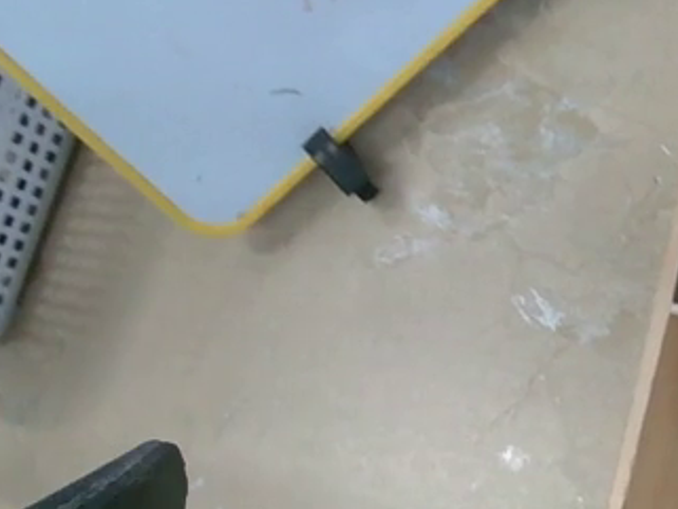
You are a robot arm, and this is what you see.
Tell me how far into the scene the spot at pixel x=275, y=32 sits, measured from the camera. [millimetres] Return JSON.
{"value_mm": 415}
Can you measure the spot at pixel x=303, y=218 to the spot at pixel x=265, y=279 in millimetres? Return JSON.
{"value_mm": 35}
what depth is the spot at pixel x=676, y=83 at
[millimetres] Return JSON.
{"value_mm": 377}
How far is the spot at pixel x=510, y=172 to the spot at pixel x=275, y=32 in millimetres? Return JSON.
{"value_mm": 117}
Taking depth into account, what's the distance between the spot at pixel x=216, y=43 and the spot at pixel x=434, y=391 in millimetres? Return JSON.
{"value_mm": 176}
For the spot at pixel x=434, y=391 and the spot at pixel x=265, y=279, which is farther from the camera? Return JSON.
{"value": "spot at pixel x=265, y=279"}
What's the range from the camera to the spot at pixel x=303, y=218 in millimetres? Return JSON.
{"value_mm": 460}
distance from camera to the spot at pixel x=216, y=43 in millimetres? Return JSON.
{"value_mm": 416}
